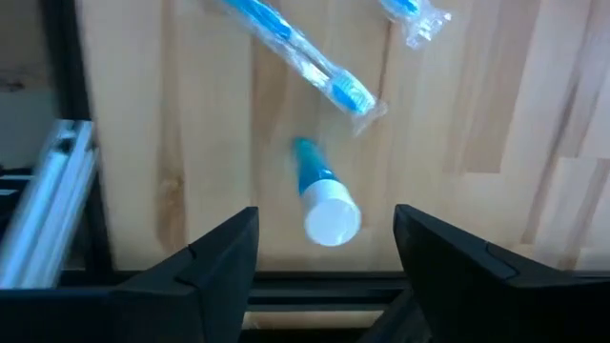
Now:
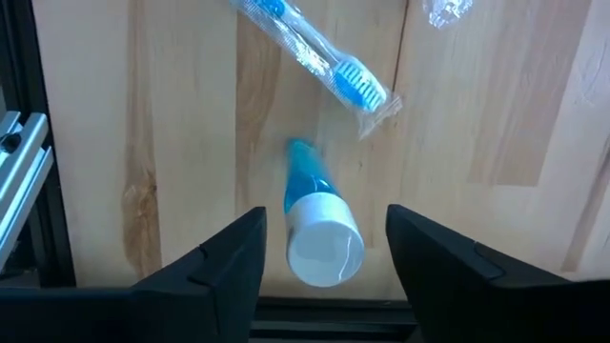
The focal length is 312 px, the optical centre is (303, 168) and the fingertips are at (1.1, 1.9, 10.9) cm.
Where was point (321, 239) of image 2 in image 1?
[330, 214]
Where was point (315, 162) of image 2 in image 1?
[318, 156]
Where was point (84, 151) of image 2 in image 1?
[124, 151]
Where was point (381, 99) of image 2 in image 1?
[370, 105]
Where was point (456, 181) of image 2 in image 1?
[433, 171]
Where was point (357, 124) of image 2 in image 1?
[352, 125]
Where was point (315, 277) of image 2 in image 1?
[326, 238]
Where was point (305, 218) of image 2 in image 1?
[315, 199]
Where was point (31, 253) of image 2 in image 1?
[79, 241]
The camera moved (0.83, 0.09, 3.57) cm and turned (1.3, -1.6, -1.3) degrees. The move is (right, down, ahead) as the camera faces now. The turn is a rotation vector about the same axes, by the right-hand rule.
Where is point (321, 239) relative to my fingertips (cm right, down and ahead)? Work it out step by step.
Same point in image 1: (330, 214)
Lens distortion: small
Corrected for the turn = (330, 214) rotated by (-1.3, 1.6, 1.3) degrees = (338, 222)
Parallax in x = 338 - 321 = 17 px
Pixels from centre = 338 - 303 = 35 px
Depth = (focal length * move right - pixels from centre * move ahead) / parallax = (312 * 0.83 - 35 * 3.57) / 17 = (258.96 - 124.95) / 17 = 134.01 / 17 = 7.9 cm
Right of the camera = (x - centre x) * depth / focal length = (321 - 303) * 7.9 / 312 = 0.5 cm
Down from the camera = (y - centre y) * depth / focal length = (239 - 168) * 7.9 / 312 = 1.8 cm
From the fingertips = (right, down, depth) - fingertips = (0.5, 1.8, 7.9) - (1.1, 1.9, 10.9) = (-0.6, -0.1, -3.0) cm
If I closed now, would that point be between the fingertips? maybe
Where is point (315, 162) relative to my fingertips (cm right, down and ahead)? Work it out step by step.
Same point in image 1: (318, 156)
Lens distortion: small
Corrected for the turn = (318, 156) rotated by (-1.3, 1.6, 1.3) degrees = (327, 164)
Parallax in x = 327 - 315 = 12 px
Pixels from centre = 327 - 303 = 24 px
Depth = (focal length * move right - pixels from centre * move ahead) / parallax = (312 * 0.83 - 24 * 3.57) / 12 = (258.96 - 85.68) / 12 = 173.28 / 12 = 14.4 cm
Right of the camera = (x - centre x) * depth / focal length = (315 - 303) * 14.4 / 312 = 0.6 cm
Down from the camera = (y - centre y) * depth / focal length = (162 - 168) * 14.4 / 312 = -0.3 cm
From the fingertips = (right, down, depth) - fingertips = (0.6, -0.3, 14.4) - (1.1, 1.9, 10.9) = (-0.5, -2.2, 3.5) cm
If I closed now, would that point be between the fingertips? no
